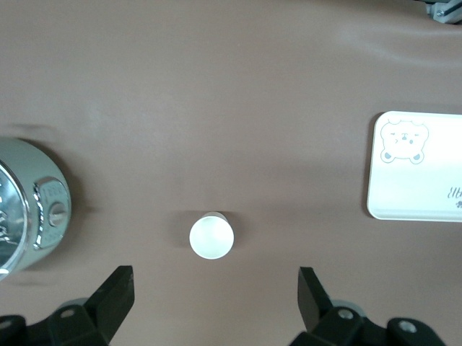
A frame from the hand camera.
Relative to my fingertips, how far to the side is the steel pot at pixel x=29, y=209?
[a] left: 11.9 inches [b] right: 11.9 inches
[a] left: 11.9 inches
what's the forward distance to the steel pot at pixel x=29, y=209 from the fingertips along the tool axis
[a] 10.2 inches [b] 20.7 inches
[a] 10.2 inches
